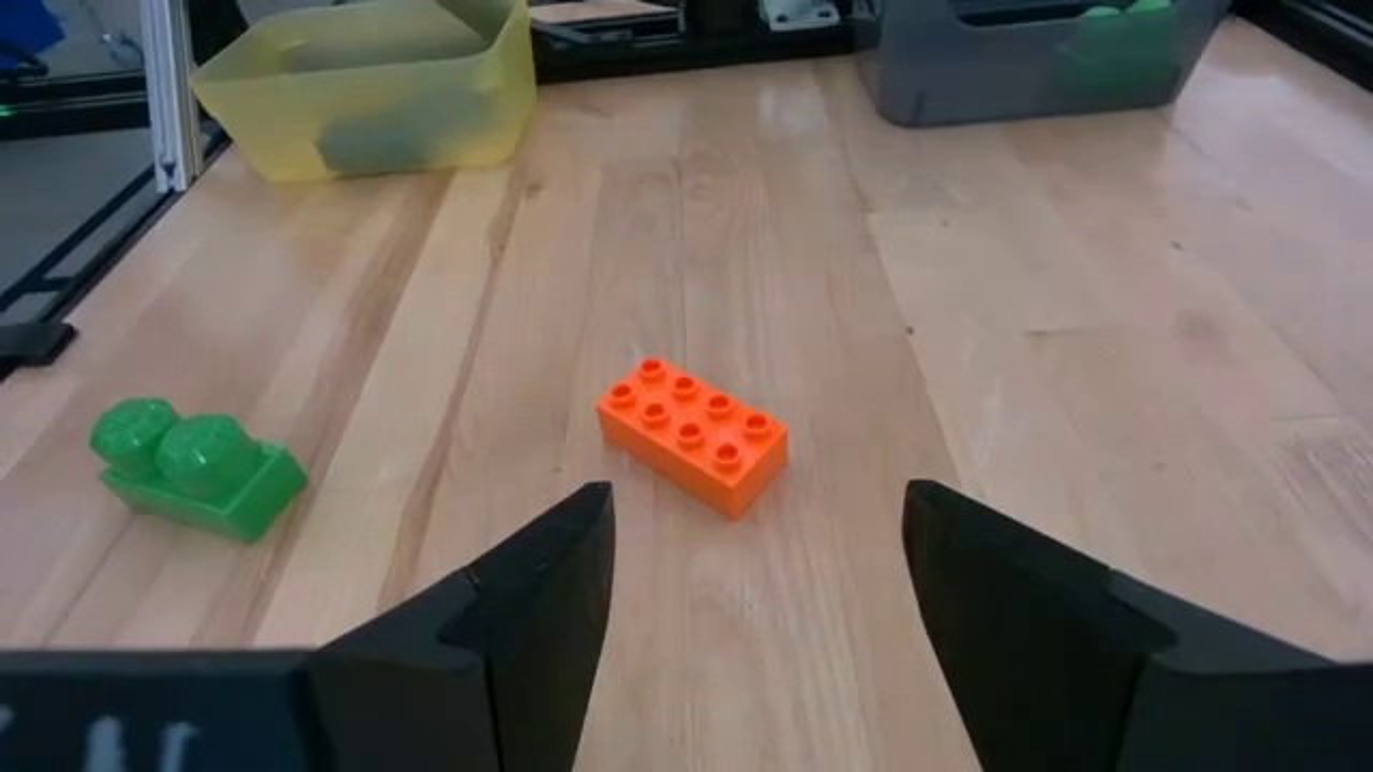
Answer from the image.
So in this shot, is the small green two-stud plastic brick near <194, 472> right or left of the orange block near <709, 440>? left
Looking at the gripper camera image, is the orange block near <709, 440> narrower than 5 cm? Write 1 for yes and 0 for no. 1
